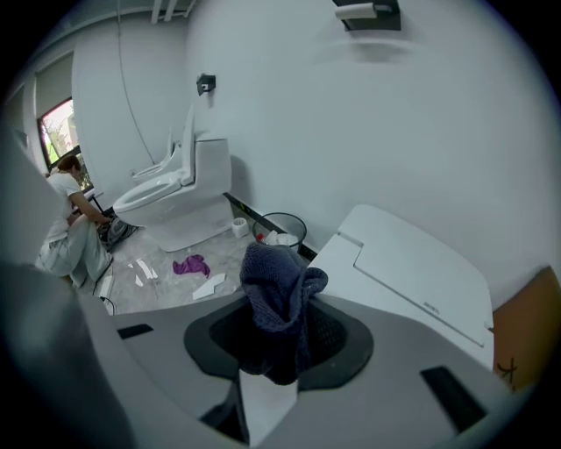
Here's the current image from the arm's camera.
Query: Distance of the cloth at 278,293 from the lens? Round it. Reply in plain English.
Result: The scene depth at the cloth at 278,293 is 8 cm.
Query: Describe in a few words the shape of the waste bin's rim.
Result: Round, like a ring
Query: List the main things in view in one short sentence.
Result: There are white toilets, a waste bin, a dark blue cloth in the gripper, a purple cloth and white scraps on the floor, a crouching person, a window and a cardboard piece.
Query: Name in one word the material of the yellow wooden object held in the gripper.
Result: Fabric
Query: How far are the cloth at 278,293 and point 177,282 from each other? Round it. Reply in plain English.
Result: Measured point to point, the cloth at 278,293 and point 177,282 are 80 cm apart.
